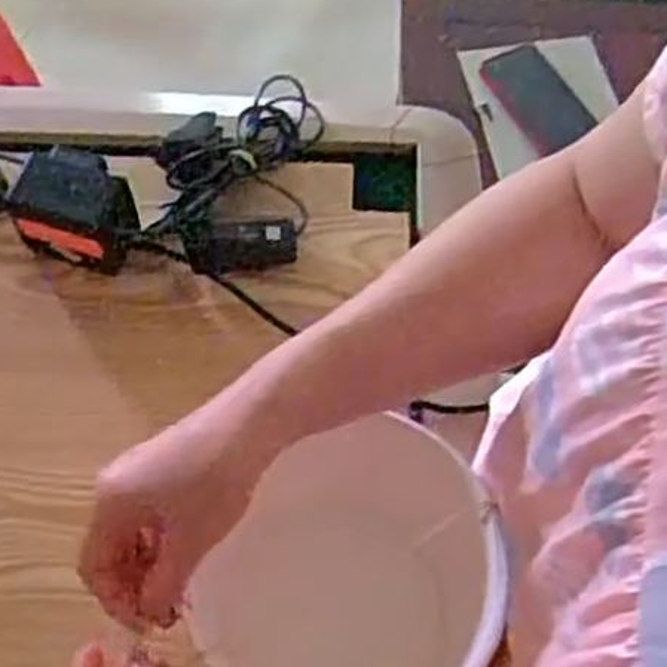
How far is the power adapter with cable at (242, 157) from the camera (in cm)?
78.0
